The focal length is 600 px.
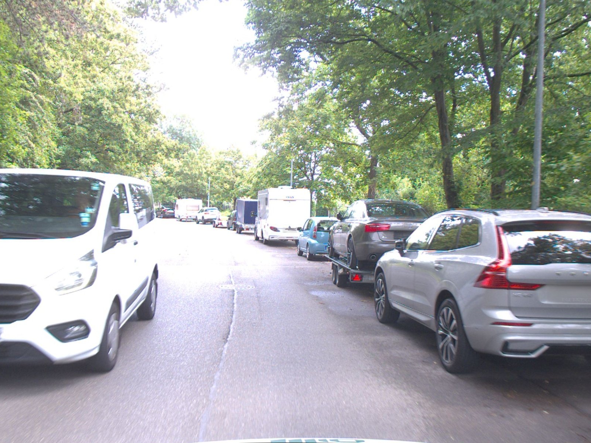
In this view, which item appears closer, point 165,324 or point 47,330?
point 47,330

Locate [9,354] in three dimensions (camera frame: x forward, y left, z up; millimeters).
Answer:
(6168, 2977, -1319)

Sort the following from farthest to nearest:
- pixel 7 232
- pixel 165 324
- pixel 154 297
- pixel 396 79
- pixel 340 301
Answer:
pixel 396 79
pixel 340 301
pixel 154 297
pixel 165 324
pixel 7 232

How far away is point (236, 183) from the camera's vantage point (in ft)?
190

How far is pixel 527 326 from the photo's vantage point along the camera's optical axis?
541cm

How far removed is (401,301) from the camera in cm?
798

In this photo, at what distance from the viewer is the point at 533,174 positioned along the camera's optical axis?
33.3ft

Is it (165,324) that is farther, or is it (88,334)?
(165,324)

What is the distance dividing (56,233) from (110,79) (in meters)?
20.2

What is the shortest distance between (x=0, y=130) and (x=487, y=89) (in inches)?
484

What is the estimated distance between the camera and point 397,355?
6839 mm

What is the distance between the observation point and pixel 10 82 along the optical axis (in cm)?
1722

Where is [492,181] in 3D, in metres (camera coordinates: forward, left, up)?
(10.67, -3.51, 0.68)

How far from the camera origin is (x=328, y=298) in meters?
11.4

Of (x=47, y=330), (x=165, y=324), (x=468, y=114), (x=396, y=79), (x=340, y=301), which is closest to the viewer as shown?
(x=47, y=330)

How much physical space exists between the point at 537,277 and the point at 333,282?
8.95m

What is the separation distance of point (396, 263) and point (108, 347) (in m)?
4.08

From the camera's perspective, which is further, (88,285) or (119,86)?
(119,86)

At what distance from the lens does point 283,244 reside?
3157 centimetres

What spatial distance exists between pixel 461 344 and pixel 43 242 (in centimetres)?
429

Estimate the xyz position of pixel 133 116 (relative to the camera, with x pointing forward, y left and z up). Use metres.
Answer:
(25.04, 6.81, 4.20)

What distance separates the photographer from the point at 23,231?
236 inches

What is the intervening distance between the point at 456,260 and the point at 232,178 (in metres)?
56.4
